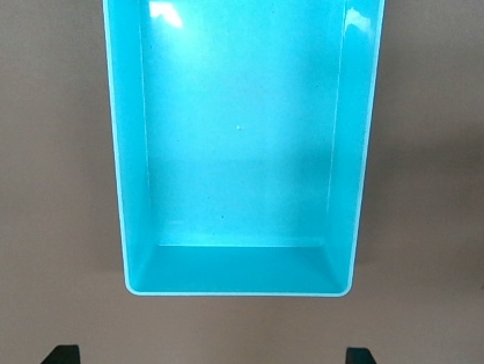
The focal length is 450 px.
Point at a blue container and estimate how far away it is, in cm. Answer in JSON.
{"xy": [243, 64], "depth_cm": 49.6}
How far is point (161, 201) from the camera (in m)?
0.55
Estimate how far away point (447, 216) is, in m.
0.56
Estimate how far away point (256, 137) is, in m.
0.53
